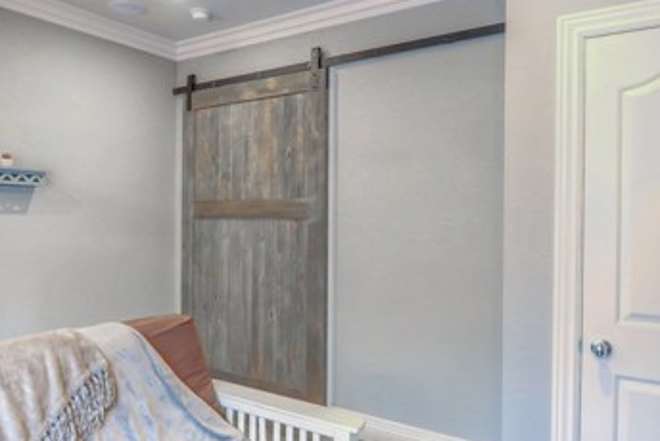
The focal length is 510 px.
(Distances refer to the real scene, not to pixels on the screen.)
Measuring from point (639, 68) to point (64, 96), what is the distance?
3181 millimetres

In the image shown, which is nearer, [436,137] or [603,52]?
[603,52]

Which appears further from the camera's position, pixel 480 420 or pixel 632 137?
pixel 480 420

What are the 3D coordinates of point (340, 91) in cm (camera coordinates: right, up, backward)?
(5, 83, -333)

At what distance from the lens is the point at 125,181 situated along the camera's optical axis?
3.69 metres

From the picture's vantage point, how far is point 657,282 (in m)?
1.83

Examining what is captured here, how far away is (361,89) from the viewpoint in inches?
129

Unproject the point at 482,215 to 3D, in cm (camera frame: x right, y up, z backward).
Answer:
(82, 2, -286)

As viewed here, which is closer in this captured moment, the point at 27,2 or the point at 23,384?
the point at 23,384

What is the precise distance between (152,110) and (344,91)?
1555 millimetres

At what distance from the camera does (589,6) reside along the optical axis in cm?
193

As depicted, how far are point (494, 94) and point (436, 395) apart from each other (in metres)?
1.72

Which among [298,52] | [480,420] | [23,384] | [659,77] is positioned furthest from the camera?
[298,52]

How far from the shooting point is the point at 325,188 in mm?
3313

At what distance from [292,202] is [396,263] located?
2.63 ft

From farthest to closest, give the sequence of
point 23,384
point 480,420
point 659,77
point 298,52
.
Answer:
point 298,52 → point 480,420 → point 659,77 → point 23,384

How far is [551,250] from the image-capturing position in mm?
1982

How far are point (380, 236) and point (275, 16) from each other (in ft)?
5.40

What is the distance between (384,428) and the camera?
124 inches

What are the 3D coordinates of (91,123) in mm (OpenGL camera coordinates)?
(-1659, 668, -3461)

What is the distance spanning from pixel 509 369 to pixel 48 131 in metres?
3.00

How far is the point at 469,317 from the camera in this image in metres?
2.90

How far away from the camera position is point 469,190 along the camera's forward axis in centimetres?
291
